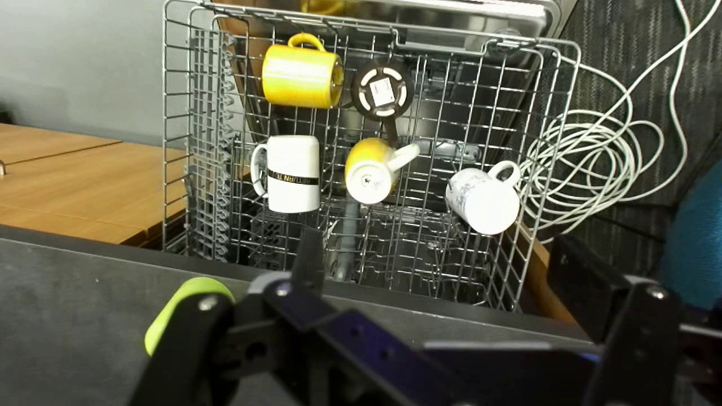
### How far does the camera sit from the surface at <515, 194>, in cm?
59.3 centimetres

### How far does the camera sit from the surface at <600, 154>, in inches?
47.3 inches

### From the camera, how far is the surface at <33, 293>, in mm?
536 millimetres

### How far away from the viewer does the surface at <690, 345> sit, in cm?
11.1 centimetres

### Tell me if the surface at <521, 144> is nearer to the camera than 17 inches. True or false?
False

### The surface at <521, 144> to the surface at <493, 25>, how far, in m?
0.187 metres

